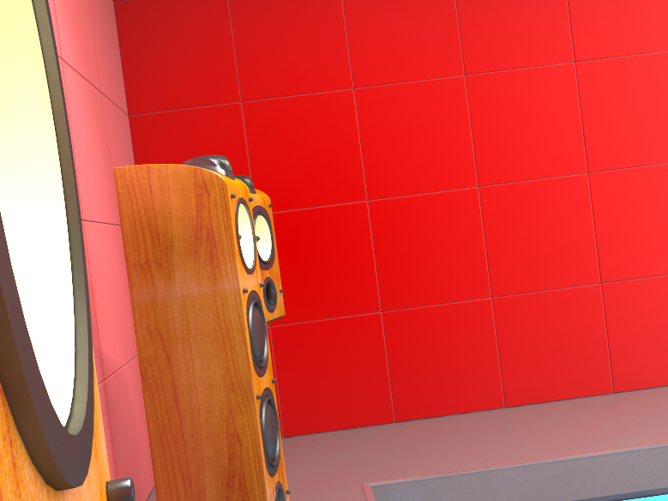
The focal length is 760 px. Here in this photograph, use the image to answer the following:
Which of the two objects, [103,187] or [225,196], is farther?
[103,187]

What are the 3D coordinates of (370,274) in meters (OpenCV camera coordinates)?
(0.16, 0.11, 3.39)

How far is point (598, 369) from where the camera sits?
3460mm

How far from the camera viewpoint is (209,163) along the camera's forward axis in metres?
1.57

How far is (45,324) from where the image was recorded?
0.21 m

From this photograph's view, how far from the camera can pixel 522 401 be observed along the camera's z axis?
11.3 ft

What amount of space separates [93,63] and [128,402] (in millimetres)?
1229

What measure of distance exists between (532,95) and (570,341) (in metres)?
1.11

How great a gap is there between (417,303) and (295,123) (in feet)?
3.16

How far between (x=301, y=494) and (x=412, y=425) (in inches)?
34.2

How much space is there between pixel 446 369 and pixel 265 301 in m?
1.55

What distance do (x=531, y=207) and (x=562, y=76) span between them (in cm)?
60

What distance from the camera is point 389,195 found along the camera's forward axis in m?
3.39

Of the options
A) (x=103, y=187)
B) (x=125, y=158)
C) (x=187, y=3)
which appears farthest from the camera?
(x=187, y=3)

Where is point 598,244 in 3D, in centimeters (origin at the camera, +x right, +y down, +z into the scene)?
(119, -3, 346)

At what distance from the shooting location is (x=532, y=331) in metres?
3.44

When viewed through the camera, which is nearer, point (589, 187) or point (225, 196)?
point (225, 196)

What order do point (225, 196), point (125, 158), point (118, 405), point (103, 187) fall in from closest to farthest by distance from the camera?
point (225, 196)
point (118, 405)
point (103, 187)
point (125, 158)

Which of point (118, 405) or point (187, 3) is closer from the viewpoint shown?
point (118, 405)

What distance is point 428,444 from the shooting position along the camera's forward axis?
299 cm

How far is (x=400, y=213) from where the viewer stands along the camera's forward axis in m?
3.40

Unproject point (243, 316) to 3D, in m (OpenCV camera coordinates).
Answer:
(-0.18, 0.13, 1.50)

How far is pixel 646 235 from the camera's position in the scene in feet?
11.4
